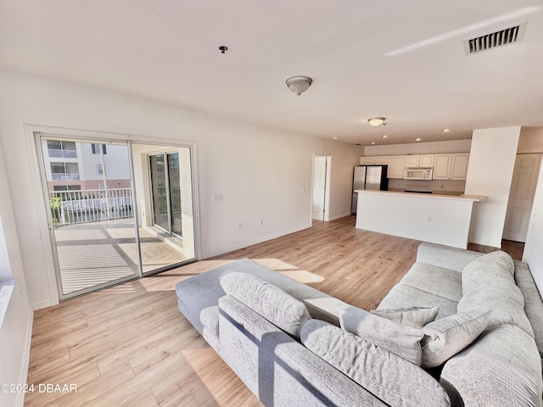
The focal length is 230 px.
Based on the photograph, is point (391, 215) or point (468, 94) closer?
point (468, 94)

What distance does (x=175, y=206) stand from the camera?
4551 mm

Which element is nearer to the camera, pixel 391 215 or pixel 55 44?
pixel 55 44

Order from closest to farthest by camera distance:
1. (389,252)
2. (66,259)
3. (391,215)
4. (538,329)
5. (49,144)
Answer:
(538,329), (49,144), (66,259), (389,252), (391,215)

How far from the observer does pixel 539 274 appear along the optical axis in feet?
6.25

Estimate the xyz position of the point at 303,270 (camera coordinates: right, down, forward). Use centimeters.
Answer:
(50, 107, 358)

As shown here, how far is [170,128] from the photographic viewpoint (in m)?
3.32

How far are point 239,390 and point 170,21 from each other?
8.49ft

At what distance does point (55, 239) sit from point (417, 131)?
6.47m

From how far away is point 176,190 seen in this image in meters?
4.33

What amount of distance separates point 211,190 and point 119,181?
1.34m

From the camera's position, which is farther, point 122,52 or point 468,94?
point 468,94

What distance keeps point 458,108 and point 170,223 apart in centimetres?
533

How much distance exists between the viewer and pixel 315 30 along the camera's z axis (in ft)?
5.02

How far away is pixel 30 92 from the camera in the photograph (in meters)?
2.30

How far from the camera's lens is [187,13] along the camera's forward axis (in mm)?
1387

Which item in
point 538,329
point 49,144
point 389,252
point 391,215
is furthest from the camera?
point 391,215

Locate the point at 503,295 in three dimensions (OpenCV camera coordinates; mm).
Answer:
(1573, 624, 1530)

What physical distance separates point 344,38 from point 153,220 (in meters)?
4.94

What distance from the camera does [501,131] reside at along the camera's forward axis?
447cm

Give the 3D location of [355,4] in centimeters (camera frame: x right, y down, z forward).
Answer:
(49, -115, 130)

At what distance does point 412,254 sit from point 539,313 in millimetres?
2997

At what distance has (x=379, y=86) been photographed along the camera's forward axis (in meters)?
2.46
